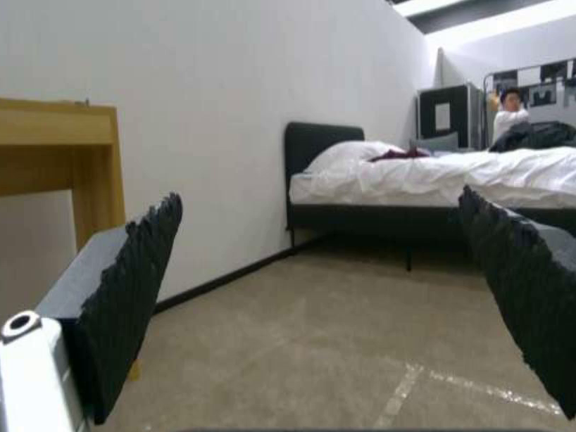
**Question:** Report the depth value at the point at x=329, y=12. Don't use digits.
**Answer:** Three hundred thirty-one centimetres

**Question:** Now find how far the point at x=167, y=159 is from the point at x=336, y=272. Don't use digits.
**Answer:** One hundred twenty centimetres

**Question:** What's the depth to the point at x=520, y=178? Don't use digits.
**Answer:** One hundred eighty-seven centimetres

